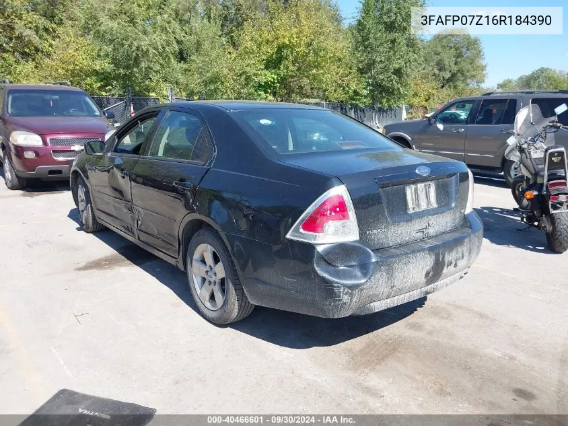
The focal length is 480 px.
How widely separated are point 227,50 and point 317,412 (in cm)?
2204

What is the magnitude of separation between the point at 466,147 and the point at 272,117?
7595mm

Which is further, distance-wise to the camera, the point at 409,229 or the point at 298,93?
the point at 298,93

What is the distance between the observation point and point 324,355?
340cm

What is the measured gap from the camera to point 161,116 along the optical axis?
450cm

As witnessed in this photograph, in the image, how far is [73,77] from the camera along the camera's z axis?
18.6 m

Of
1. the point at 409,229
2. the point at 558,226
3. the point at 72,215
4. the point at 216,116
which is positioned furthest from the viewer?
the point at 72,215

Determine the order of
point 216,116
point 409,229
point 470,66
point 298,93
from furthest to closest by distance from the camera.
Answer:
point 470,66
point 298,93
point 216,116
point 409,229

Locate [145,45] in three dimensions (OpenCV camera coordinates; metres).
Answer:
(-4.97, -6.02, 17.24)

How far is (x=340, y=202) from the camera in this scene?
296cm

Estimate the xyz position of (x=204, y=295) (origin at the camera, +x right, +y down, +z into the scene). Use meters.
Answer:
(-0.64, 0.66, 3.84)

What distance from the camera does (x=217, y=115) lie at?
3.90 meters

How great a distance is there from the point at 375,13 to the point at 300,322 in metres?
26.0

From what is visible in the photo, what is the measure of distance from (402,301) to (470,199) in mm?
1121

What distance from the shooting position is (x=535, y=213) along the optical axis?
5787 millimetres

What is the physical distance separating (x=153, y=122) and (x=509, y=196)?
716 cm

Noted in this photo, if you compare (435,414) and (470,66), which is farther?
(470,66)

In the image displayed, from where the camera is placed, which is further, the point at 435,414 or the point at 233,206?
the point at 233,206

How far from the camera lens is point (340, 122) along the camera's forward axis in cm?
439

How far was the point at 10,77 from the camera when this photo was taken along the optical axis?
774 inches

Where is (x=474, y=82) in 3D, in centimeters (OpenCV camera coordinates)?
(2349, -1607, 5908)

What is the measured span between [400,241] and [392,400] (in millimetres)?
1010

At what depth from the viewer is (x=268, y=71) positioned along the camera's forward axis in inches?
792
